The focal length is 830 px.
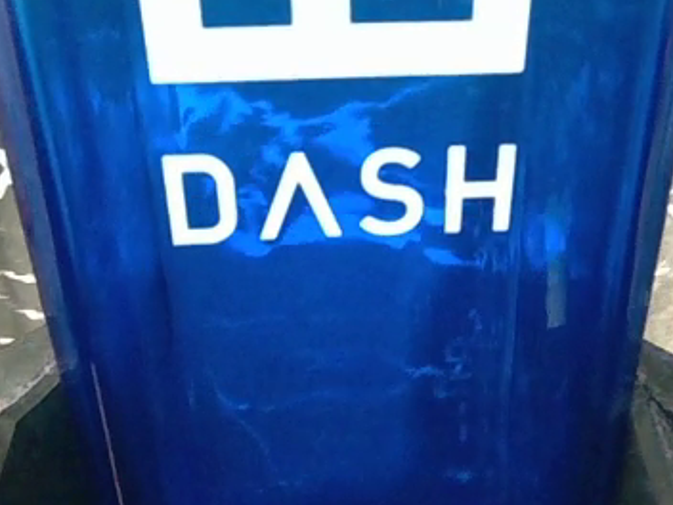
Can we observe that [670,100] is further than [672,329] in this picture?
No

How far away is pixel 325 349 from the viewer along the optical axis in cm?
7.8

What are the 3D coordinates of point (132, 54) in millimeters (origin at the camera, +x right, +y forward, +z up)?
(-16, 64, 16)

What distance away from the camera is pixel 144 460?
0.276ft

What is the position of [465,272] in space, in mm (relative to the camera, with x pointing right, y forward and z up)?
(12, 75, -2)

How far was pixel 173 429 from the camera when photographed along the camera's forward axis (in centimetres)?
8.2

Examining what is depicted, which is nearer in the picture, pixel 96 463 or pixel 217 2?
pixel 217 2

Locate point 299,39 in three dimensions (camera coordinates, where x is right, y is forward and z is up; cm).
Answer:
(-0.3, 6.4, 1.7)

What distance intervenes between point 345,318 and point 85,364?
0.082 feet

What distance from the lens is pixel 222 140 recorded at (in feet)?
0.223

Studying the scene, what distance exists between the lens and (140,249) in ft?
0.240

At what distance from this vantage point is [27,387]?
91mm

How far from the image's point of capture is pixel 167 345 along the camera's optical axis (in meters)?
0.078

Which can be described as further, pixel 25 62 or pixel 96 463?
pixel 96 463

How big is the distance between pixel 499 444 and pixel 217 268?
0.034 m

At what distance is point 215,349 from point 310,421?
0.012 metres

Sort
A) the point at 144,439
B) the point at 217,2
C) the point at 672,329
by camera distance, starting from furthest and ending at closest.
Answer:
the point at 672,329
the point at 144,439
the point at 217,2

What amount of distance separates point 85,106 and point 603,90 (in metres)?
0.042

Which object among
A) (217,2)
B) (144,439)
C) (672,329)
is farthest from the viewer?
(672,329)

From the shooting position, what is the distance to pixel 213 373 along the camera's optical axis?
0.260ft

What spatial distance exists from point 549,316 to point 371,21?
33mm

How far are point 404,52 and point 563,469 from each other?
48mm

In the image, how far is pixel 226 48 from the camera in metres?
0.064
